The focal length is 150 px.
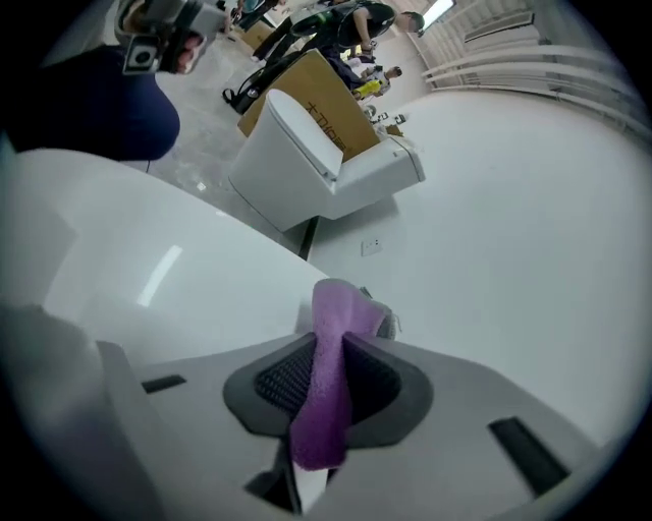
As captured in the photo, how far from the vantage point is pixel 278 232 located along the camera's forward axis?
31.94 inches

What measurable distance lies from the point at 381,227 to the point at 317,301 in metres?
0.57

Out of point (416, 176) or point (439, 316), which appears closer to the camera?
point (439, 316)

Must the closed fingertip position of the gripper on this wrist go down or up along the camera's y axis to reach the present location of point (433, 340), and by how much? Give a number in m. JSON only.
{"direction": "down", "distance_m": 0.138}

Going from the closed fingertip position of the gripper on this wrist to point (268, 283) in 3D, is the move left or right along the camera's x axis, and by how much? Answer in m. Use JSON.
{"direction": "left", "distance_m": 0.048}

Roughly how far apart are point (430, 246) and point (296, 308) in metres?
0.47

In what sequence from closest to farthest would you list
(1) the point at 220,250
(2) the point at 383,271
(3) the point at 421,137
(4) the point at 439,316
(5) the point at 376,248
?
(1) the point at 220,250, (4) the point at 439,316, (2) the point at 383,271, (5) the point at 376,248, (3) the point at 421,137

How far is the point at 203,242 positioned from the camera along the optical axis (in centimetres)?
10.1

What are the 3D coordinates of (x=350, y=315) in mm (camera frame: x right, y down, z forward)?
(17, 43, 114)

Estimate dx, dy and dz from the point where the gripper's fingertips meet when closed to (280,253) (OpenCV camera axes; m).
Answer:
(-0.043, -0.059, 0.049)

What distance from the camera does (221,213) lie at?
0.395 feet

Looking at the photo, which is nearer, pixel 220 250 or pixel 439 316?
pixel 220 250

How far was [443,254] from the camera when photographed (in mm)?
396

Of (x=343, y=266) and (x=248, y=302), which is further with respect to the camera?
(x=343, y=266)

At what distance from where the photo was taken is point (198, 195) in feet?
1.58

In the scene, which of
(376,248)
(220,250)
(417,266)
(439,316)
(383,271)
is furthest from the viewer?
(376,248)

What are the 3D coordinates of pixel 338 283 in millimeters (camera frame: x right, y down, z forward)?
(8, 20, 127)

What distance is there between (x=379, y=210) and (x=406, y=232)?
22.5 centimetres

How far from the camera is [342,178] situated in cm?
59.9

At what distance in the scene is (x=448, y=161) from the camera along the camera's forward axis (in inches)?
23.41

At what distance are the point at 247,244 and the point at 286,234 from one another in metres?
0.76

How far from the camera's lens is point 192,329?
76mm

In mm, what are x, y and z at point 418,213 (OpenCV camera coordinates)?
(349, -184, 543)

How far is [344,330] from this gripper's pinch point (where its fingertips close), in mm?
18

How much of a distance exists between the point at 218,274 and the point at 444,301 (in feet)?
1.48

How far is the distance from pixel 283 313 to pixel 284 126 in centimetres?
56.0

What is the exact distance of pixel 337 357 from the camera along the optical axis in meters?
0.10
